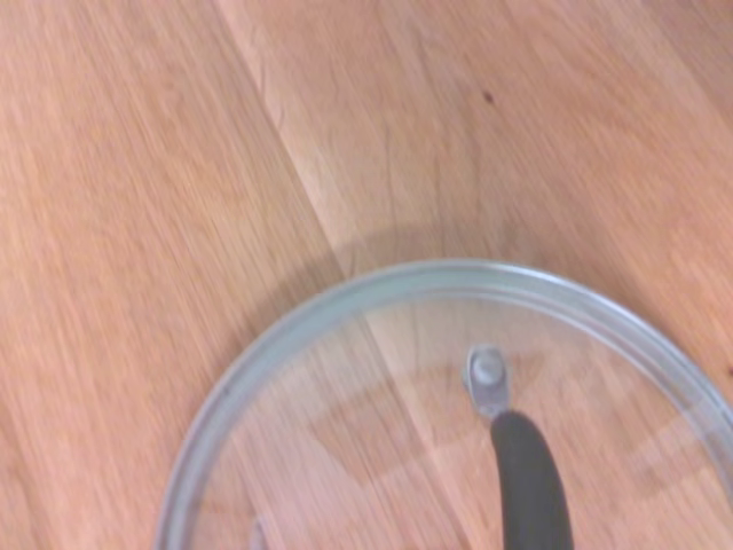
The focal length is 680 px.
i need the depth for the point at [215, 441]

198 mm

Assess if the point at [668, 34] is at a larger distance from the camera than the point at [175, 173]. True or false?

true

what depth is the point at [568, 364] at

214 mm

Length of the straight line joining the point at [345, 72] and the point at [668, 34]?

127 mm

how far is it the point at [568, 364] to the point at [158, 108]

160 mm

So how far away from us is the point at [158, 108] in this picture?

236 mm

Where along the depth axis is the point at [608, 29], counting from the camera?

265 mm

